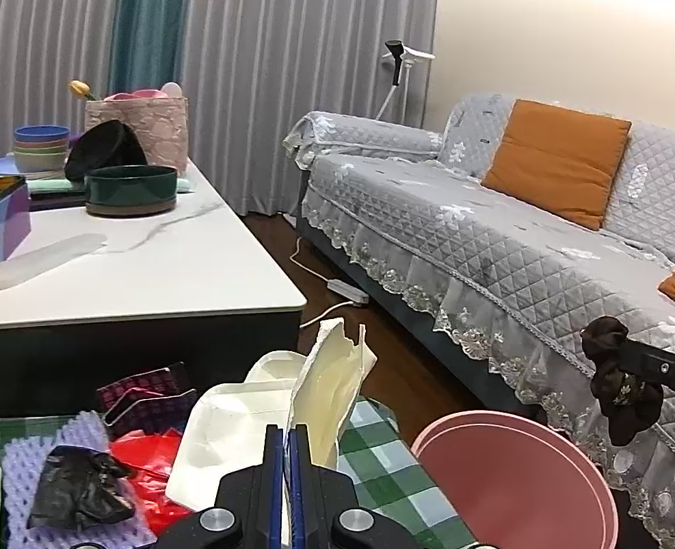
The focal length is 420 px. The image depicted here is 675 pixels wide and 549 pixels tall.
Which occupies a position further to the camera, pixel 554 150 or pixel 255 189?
pixel 255 189

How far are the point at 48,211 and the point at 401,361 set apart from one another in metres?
0.89

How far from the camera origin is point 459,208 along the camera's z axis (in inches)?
38.56

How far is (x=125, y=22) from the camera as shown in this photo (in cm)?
155.7

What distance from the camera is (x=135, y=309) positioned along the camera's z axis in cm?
29.9

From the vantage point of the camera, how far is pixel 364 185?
1.31 meters

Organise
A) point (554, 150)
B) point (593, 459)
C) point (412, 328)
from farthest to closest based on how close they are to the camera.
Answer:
point (554, 150), point (412, 328), point (593, 459)

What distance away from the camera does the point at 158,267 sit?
383 mm

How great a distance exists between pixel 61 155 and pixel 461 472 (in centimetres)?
86.0

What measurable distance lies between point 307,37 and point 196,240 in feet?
6.48

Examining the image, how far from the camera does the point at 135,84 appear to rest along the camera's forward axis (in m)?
1.67

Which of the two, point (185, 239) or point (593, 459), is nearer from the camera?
point (185, 239)

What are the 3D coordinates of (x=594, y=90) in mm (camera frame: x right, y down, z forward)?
(999, -736, 1289)

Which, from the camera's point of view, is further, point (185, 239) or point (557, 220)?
point (557, 220)

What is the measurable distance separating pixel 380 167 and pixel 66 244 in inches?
49.58

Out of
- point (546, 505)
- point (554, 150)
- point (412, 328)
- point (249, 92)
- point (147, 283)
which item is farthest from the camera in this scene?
point (249, 92)

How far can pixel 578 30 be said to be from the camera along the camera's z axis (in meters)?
1.30

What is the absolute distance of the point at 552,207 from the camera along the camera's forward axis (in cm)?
124.9

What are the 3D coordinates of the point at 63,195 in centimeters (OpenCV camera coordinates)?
(-44.3, -14.6, 58.2)

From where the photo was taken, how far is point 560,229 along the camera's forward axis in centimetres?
100.0

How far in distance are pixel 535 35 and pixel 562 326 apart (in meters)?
1.53

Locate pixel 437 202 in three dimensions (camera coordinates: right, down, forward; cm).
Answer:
(24.9, -18.3, 102.3)

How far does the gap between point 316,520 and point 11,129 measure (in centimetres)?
225.3
